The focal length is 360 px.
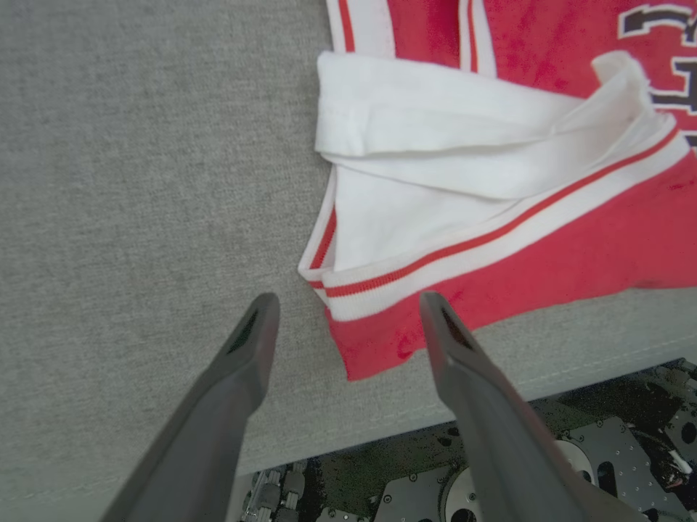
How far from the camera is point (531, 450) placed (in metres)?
0.057

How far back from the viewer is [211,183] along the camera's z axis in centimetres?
13.1

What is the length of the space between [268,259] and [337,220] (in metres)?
0.031

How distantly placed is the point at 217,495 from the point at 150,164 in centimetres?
11.0

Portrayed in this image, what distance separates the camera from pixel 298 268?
0.465 feet

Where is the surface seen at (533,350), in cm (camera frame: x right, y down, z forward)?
(9.3, 4.5, 17.8)

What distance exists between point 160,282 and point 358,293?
7.4 cm

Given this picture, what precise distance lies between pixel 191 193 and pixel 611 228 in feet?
0.593

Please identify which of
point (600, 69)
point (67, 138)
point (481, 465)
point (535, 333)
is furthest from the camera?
point (535, 333)

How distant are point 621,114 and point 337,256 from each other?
13.0 cm

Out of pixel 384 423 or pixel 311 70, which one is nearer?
pixel 311 70

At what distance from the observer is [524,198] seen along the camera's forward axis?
0.147 m

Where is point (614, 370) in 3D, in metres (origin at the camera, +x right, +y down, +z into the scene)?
(0.146, 0.060, 0.191)

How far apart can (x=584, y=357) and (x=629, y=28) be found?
0.159m

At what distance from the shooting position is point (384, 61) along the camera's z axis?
4.77 inches

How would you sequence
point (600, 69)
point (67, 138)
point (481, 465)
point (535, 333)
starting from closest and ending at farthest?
point (481, 465) < point (67, 138) < point (600, 69) < point (535, 333)

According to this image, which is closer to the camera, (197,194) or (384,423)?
(197,194)

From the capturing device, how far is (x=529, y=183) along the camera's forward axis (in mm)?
144

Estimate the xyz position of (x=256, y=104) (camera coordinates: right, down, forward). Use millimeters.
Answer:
(-34, -58, 132)

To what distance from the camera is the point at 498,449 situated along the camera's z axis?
0.061 m

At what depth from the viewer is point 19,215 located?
0.404 feet

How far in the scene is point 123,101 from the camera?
0.126 m

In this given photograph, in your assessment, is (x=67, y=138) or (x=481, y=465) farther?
(x=67, y=138)
